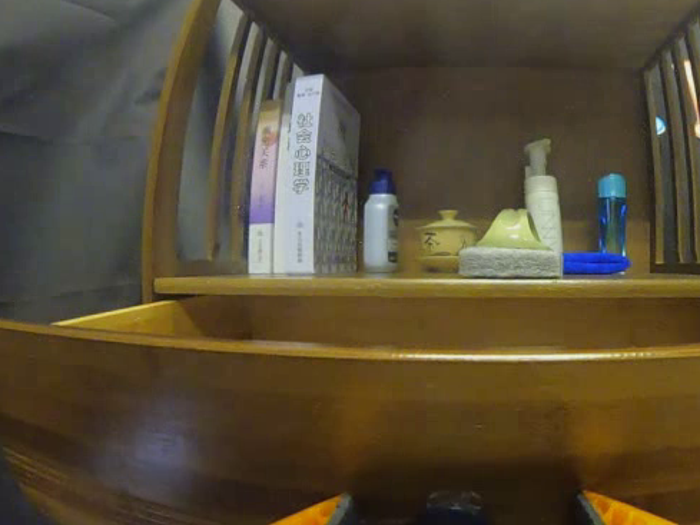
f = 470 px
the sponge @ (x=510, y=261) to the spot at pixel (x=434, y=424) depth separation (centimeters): 17
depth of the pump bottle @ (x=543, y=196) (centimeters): 54
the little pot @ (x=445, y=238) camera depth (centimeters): 53
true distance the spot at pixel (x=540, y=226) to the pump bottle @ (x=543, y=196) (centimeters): 4
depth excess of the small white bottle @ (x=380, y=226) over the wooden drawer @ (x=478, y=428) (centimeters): 41
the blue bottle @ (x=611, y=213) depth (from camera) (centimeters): 51
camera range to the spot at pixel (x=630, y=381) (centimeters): 12
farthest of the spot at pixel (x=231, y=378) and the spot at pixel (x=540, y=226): spot at pixel (x=540, y=226)
